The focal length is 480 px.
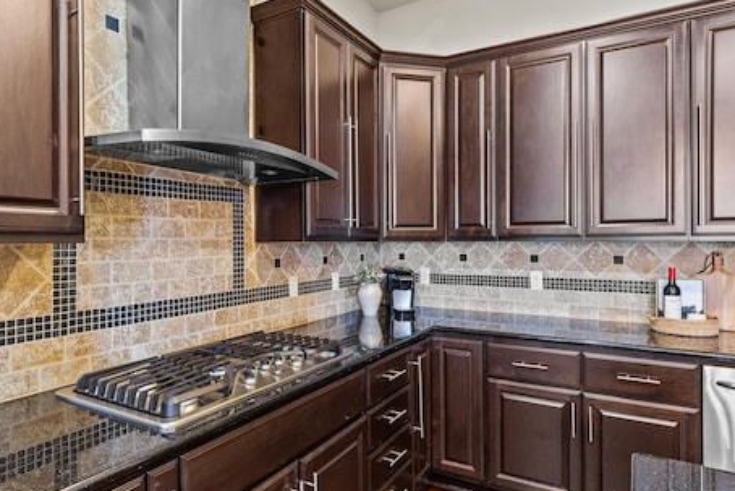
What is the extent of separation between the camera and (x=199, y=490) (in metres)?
1.23

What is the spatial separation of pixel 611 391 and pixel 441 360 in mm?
822

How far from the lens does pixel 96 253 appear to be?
1.63 meters

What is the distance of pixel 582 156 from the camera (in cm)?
265

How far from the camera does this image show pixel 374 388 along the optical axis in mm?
2127

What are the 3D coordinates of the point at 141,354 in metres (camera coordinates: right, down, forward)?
(-0.86, 0.41, 1.79)

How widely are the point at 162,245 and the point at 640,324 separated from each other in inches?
100

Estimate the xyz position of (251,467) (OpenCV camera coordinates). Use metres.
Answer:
(-0.34, 0.65, 1.40)

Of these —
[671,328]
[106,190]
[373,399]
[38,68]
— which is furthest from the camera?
[671,328]

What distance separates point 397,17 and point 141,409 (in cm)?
323

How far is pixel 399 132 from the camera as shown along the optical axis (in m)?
2.94

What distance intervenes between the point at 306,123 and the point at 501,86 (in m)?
1.29

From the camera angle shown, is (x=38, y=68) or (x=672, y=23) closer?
(x=38, y=68)

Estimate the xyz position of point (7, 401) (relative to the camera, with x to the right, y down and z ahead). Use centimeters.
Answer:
(-107, 46, 139)

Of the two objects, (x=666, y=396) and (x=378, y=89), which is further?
(x=378, y=89)

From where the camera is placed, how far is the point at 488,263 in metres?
3.23

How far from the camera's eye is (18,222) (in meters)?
1.10

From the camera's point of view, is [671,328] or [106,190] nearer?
[106,190]

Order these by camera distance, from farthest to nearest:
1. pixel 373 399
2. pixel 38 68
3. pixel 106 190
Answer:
pixel 373 399
pixel 106 190
pixel 38 68

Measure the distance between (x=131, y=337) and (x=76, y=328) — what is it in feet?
0.71

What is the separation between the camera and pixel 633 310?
2.84 metres

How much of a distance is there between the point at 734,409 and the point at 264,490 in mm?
1969

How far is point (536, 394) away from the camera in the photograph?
251 cm
